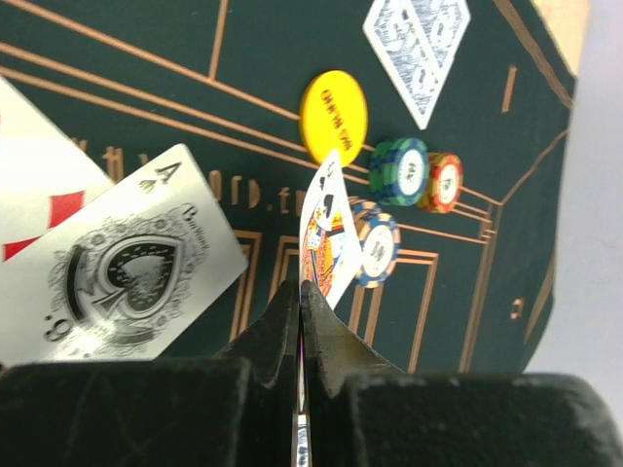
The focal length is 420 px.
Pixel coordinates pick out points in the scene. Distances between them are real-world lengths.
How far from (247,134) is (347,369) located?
0.126 m

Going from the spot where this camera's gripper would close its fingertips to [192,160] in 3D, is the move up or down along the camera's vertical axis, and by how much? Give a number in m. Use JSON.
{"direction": "up", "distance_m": 0.056}

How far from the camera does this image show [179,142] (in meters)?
0.156

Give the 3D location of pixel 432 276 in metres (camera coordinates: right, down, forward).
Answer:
(0.095, 0.034, 0.332)

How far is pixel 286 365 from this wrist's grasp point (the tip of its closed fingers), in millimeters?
69

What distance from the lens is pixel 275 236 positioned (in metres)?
0.200

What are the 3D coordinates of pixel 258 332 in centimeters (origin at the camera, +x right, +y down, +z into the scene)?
(-1.2, 2.3, 9.7)

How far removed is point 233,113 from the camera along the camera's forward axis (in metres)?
0.171

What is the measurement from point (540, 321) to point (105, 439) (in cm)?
65.5

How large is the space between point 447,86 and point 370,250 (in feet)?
0.501

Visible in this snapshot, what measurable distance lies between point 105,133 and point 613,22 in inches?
26.26

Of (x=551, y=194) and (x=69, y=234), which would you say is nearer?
(x=69, y=234)

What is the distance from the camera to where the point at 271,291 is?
203 millimetres

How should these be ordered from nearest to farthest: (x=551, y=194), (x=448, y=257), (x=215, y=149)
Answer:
(x=215, y=149) < (x=448, y=257) < (x=551, y=194)

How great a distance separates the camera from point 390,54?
0.803ft

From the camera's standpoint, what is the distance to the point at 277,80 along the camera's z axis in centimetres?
18.6

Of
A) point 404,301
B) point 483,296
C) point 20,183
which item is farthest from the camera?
point 483,296

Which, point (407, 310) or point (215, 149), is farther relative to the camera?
point (407, 310)

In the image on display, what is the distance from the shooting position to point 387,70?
0.803ft

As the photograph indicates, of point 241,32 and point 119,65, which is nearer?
point 119,65

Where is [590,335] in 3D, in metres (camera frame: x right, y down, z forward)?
(0.367, 0.134, 0.556)

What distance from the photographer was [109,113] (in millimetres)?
135

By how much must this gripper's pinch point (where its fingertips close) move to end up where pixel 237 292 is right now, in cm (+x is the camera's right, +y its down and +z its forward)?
(-2.9, -0.2, 4.0)

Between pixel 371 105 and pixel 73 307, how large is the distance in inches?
7.07

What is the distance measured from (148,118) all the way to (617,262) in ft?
1.976

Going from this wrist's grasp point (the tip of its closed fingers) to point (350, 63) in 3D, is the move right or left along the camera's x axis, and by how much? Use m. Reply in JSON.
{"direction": "right", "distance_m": 0.025}

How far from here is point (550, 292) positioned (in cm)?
58.6
